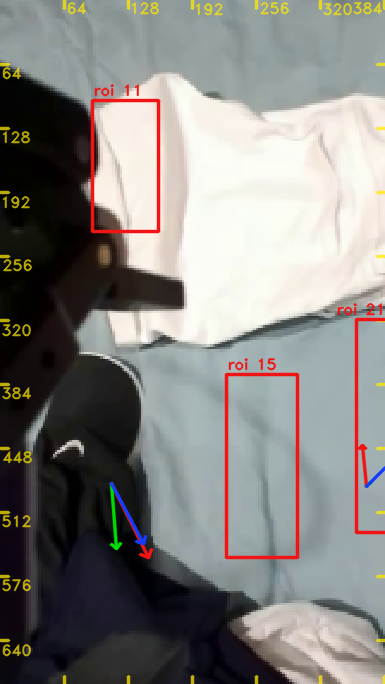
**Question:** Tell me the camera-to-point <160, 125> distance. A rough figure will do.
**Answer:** The camera is 62 cm from point <160, 125>.

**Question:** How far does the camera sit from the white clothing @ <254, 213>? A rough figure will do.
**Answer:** I'd estimate 56 cm.

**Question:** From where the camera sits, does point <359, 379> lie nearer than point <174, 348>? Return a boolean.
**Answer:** True

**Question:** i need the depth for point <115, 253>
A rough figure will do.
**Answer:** It's 12 cm away.

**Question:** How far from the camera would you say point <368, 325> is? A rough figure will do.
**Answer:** I'd say 50 cm.

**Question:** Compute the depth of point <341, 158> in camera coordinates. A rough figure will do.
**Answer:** Looks like 51 cm.

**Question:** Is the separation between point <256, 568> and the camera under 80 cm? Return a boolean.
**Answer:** True

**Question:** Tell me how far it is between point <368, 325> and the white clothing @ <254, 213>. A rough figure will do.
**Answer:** About 15 cm.

